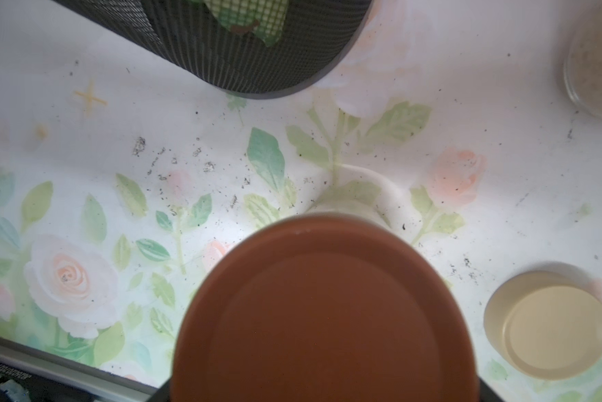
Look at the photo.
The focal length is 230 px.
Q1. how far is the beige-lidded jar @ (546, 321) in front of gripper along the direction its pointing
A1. Around 7.0 cm forward.

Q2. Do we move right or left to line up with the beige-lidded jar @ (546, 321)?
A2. For the beige-lidded jar @ (546, 321), it's right.

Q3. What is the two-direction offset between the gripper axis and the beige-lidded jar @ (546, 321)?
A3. The gripper should go 18.1 cm right and 6.9 cm down.

